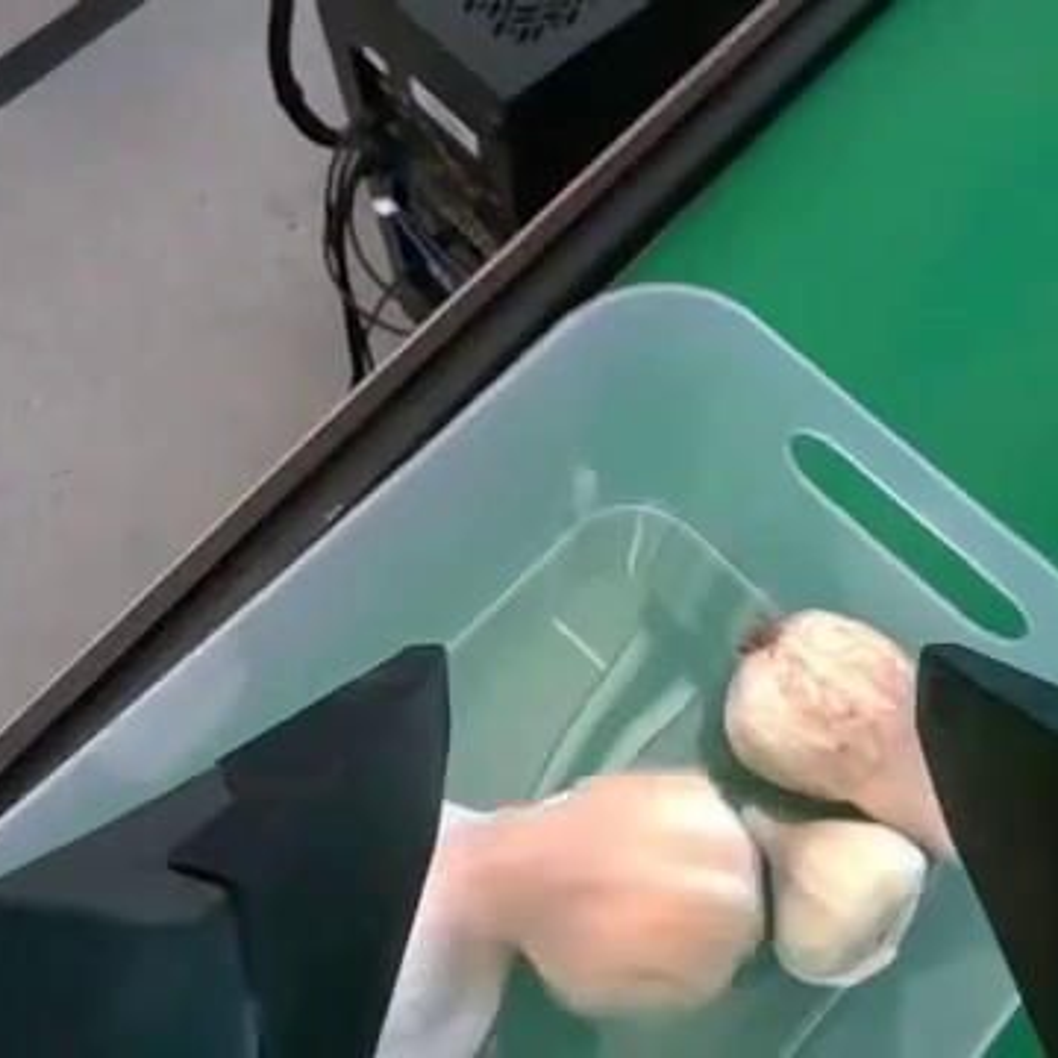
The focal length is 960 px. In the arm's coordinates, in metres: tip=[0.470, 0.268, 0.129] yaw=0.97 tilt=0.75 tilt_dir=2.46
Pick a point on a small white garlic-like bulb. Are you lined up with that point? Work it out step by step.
Small white garlic-like bulb: pixel (633, 865)
Going straight down, the gripper lands at: (636, 784)
Offset right in the image: about 0.000 m
Offset up in the image: about -0.014 m
Image right, in the arm's axes = (cos(yaw), sin(yaw)) = (cos(0.97), sin(0.97)) = (0.565, 0.825)
Image up, in the arm's axes = (-sin(yaw), cos(yaw)) = (-0.825, 0.565)
Move = offset right * image right + offset up * image up = 0.000 * (0.565, 0.825) + (-0.014) * (-0.825, 0.565) = (0.012, -0.008) m
New position = tip + move = (0.470, 0.268) + (0.012, -0.008) = (0.482, 0.260) m
Distance to move = sqrt(0.012^2 + (-0.008)^2) = 0.014 m
Lined up (within 0.02 m)? 0.014 < 0.02, so yes
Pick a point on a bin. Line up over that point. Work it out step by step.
Bin: pixel (606, 518)
Going straight down, the gripper lands at: (636, 784)
Offset right in the image: about -0.001 m
Offset up in the image: about 0.073 m
Image right, in the arm's axes = (cos(yaw), sin(yaw)) = (cos(0.97), sin(0.97)) = (0.565, 0.825)
Image up, in the arm's axes = (-sin(yaw), cos(yaw)) = (-0.825, 0.565)
Move = offset right * image right + offset up * image up = -0.001 * (0.565, 0.825) + 0.073 * (-0.825, 0.565) = (-0.061, 0.040) m
New position = tip + move = (0.470, 0.268) + (-0.061, 0.040) = (0.409, 0.308) m
Distance to move = sqrt((-0.061)^2 + 0.040^2) = 0.073 m
Lined up to begin with (within 0.02 m)? 0.073 >= 0.02, so no
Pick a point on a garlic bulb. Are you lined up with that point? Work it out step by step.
Garlic bulb: pixel (821, 689)
Going straight down, the gripper lands at: (636, 784)
Offset right in the image: about 0.040 m
Offset up in the image: about 0.021 m
Image right, in the arm's axes = (cos(yaw), sin(yaw)) = (cos(0.97), sin(0.97)) = (0.565, 0.825)
Image up, in the arm's axes = (-sin(yaw), cos(yaw)) = (-0.825, 0.565)
Move = offset right * image right + offset up * image up = 0.040 * (0.565, 0.825) + 0.021 * (-0.825, 0.565) = (0.005, 0.045) m
New position = tip + move = (0.470, 0.268) + (0.005, 0.045) = (0.475, 0.313) m
Distance to move = sqrt(0.005^2 + 0.045^2) = 0.045 m
Lined up (within 0.02 m)? 0.045 >= 0.02, so no
